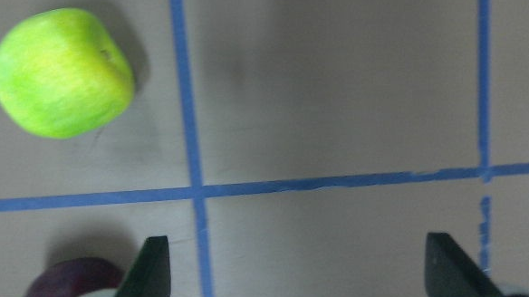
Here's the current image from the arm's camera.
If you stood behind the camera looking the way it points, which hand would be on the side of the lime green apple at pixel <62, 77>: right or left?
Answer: left
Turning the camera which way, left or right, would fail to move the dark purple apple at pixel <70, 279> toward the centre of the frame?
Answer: right
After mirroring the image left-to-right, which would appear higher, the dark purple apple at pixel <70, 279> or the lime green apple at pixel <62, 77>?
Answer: the lime green apple
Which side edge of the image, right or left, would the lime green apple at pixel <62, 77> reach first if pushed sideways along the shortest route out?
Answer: left
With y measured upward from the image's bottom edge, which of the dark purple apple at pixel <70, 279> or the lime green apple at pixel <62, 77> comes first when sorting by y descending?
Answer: the lime green apple
